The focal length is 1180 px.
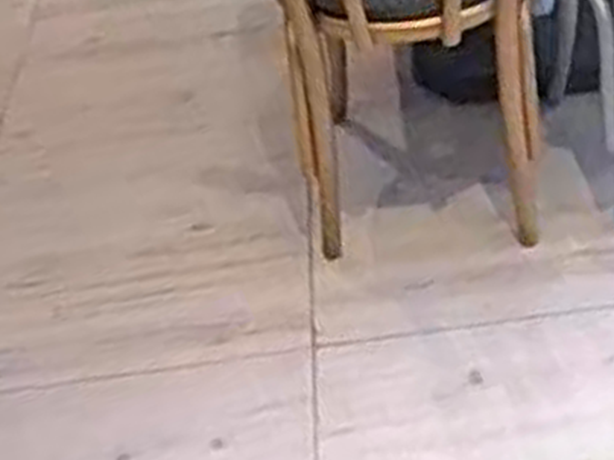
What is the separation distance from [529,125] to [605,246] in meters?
0.294

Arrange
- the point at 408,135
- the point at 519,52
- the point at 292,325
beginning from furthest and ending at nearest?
the point at 408,135
the point at 292,325
the point at 519,52

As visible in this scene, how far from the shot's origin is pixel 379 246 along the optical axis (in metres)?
1.911

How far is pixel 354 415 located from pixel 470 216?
0.466 meters

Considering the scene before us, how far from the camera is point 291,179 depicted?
1978 mm

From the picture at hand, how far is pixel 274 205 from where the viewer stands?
1.970 meters

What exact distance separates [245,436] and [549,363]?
43.5 cm

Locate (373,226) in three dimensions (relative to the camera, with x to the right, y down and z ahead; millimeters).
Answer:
(110, -5, 1935)

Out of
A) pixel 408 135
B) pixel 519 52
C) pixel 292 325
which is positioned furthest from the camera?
pixel 408 135

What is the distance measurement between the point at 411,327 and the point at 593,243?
12.62 inches

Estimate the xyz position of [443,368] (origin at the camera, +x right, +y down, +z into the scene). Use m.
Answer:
(0.197, 0.198, 1.711)

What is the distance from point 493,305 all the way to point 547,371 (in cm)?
15.3

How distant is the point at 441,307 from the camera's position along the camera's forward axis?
1.797 metres

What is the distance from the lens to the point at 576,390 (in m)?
1.640

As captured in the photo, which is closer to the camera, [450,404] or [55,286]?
[450,404]

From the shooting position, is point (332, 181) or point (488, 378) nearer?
point (488, 378)

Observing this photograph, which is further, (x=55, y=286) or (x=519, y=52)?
(x=55, y=286)

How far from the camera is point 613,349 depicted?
66.02 inches

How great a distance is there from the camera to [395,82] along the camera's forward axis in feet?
7.152

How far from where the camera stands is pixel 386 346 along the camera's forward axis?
1.757 meters

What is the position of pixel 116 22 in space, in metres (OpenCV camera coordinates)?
(-0.372, -0.412, 2.357)

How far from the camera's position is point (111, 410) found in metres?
1.750

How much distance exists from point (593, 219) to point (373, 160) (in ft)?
1.306
